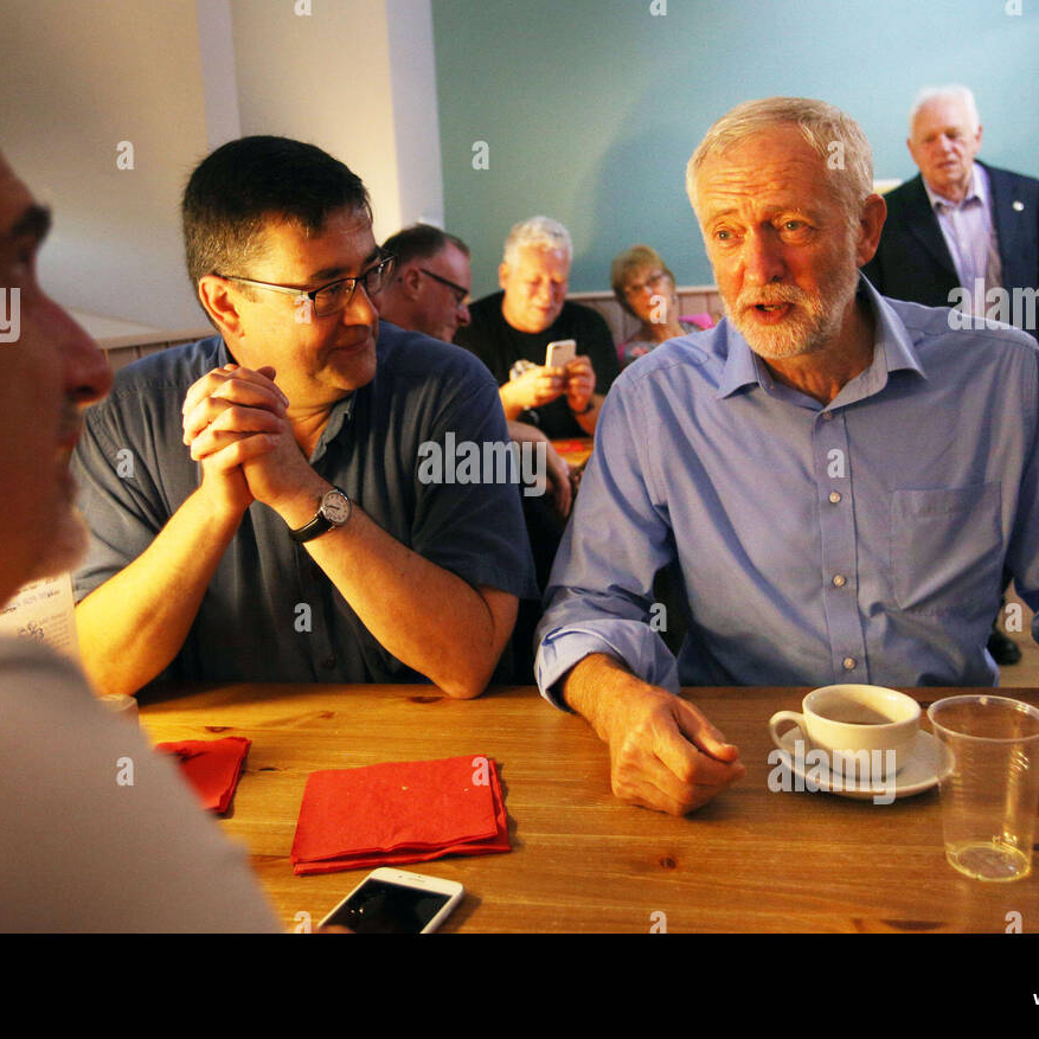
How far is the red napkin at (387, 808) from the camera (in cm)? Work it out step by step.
Opposite edges: (295, 827), (505, 804)
True size across the line of sight: about 20.7 cm
Size in pixels = sqrt((505 - 295)^2 + (827 - 804)^2) = 211 px
Focal length: about 1050 px
Distance from the camera = focal length * true size / size in pixels = 1050 * 20.7 / 211 = 103.0 cm
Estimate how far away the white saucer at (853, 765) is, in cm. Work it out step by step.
Opposite edges: (770, 757), (942, 778)
True size across the line of sight: about 17.0 cm
Size in pixels = sqrt((942 - 770)^2 + (778 - 757)^2) = 173 px
Distance from the camera = focal length * true size / size in pixels = 1050 * 17.0 / 173 = 103.2 cm
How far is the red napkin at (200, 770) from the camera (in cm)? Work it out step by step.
Opposite edges: (158, 748), (249, 748)
True size across the line of sight: about 10.1 cm
Size in pixels = 249 - 158 = 91 px
Distance from the camera = focal length * true size / size in pixels = 1050 * 10.1 / 91 = 116.5 cm
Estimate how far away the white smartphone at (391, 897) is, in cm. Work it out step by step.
Opposite edges: (319, 927), (464, 889)
True size across the line of sight: about 12.4 cm
Size in pixels = sqrt((464 - 319)^2 + (927 - 889)^2) = 150 px
Distance from the camera = focal length * true size / size in pixels = 1050 * 12.4 / 150 = 86.8 cm
